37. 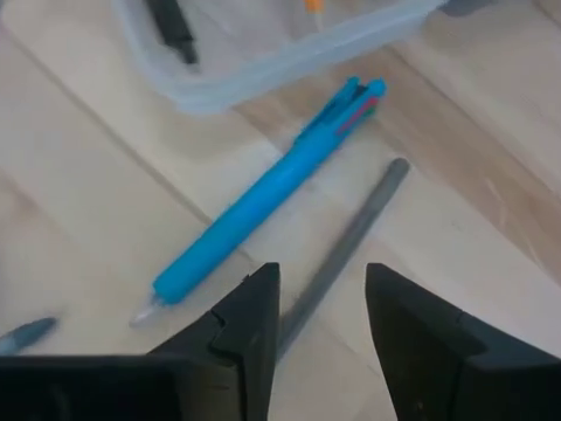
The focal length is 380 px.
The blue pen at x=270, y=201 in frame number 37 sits 15.6 cm from the camera.
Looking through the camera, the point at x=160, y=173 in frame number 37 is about 16.4 cm away.
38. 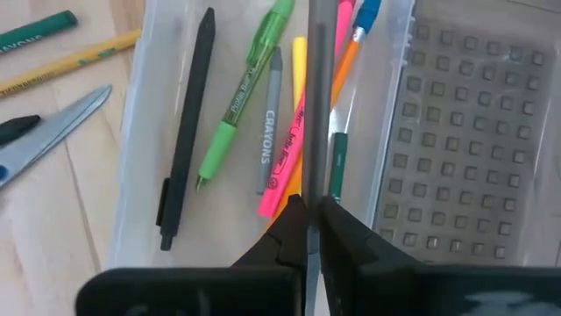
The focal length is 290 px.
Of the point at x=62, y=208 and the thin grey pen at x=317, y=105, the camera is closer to the thin grey pen at x=317, y=105.
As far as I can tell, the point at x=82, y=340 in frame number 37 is 14.8 cm from the camera.
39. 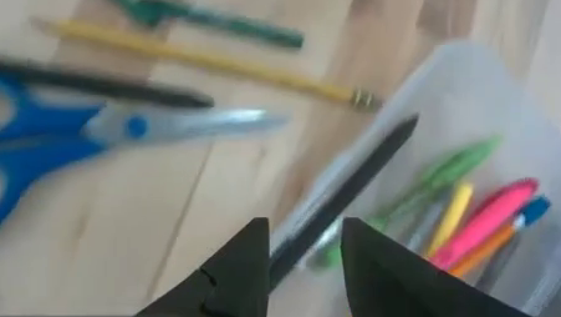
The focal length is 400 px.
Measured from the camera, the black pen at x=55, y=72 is 19.1 cm away.
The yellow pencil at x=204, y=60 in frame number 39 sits 21.5 cm from the camera.
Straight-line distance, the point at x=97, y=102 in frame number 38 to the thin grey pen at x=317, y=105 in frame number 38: 14.7 cm.
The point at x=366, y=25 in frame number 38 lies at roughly 16.9 cm from the camera.
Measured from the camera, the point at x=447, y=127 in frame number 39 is 25.1 cm away.
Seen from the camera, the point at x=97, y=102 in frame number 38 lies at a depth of 17.1 cm.
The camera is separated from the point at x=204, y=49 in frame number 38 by 16.6 cm.
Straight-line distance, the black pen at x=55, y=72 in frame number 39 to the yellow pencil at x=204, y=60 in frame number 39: 7.3 cm.
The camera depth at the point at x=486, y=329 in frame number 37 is 6.7 cm.
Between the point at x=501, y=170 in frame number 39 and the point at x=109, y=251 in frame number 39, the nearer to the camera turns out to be the point at x=109, y=251 in frame number 39.
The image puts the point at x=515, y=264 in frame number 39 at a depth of 24.1 cm.
